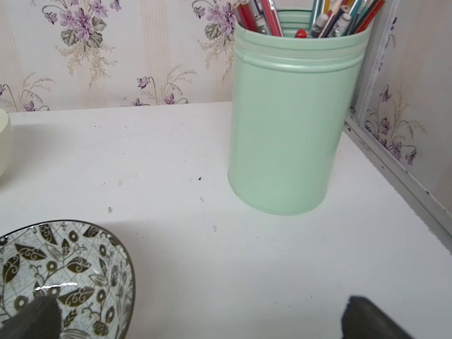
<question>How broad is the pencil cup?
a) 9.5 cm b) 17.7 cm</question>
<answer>a</answer>
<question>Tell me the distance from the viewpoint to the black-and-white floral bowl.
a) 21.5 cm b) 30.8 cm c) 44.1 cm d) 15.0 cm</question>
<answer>a</answer>
